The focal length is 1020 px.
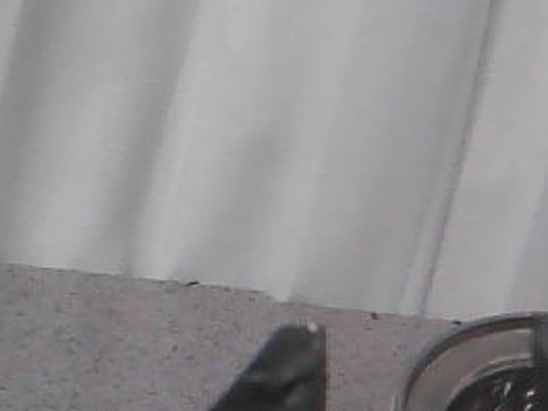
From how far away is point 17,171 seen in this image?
64.4 centimetres

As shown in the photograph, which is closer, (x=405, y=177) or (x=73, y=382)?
(x=73, y=382)

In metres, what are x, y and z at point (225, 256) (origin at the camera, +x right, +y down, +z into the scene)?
(-0.031, 0.033, 0.680)

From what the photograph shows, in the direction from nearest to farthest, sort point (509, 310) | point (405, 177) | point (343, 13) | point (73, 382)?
point (73, 382) < point (343, 13) < point (405, 177) < point (509, 310)

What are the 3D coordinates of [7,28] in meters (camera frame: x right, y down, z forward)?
(-0.146, -0.099, 0.594)

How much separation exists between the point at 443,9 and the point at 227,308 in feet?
0.77

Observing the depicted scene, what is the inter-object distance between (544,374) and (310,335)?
0.080 ft

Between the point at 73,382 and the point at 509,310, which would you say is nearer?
the point at 73,382

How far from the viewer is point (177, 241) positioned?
0.68m

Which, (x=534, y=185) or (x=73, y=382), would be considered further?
(x=534, y=185)

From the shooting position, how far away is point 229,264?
0.68 m

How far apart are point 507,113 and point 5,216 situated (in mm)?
323

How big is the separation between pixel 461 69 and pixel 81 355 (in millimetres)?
283

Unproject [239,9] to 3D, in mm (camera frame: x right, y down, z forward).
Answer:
(-20, -117, 616)

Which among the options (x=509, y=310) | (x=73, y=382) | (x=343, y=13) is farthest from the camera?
(x=509, y=310)

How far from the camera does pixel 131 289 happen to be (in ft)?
2.19

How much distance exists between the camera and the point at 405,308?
0.71 meters

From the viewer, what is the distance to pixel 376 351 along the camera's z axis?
2.152 feet

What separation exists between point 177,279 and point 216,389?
123mm

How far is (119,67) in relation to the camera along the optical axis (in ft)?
2.07

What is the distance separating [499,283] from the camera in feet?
2.34

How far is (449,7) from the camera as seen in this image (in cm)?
61.6

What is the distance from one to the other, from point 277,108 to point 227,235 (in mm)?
92
